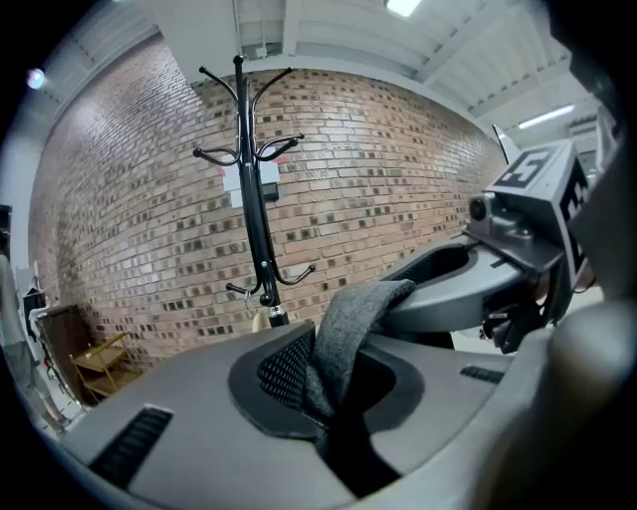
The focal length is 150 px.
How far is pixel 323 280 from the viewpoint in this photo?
79.1 cm

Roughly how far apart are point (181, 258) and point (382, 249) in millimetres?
1126

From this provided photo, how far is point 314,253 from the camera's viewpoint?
0.772 meters

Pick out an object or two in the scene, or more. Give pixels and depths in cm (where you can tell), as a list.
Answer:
- brick wall (398,170): 85.6 cm
- backpack strap (350,318)
- coat rack (254,200): 33.2 cm

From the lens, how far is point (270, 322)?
0.351m

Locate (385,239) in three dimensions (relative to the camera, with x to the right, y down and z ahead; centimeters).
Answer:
(39.8, -9.6, 85.7)

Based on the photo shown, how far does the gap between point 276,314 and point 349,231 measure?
600mm

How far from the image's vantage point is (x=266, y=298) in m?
0.341

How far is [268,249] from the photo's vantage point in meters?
0.345

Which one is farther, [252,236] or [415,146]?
[415,146]

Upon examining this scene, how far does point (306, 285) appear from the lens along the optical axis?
772 millimetres

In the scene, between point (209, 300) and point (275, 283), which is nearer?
point (275, 283)

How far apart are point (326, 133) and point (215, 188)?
694 mm

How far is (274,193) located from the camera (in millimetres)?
703

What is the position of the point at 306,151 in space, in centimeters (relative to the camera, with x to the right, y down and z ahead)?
(-7.4, -56.8, 72.7)

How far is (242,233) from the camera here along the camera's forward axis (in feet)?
2.272

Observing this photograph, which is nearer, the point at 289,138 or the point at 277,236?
the point at 289,138

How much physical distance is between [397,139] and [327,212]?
2.600 feet
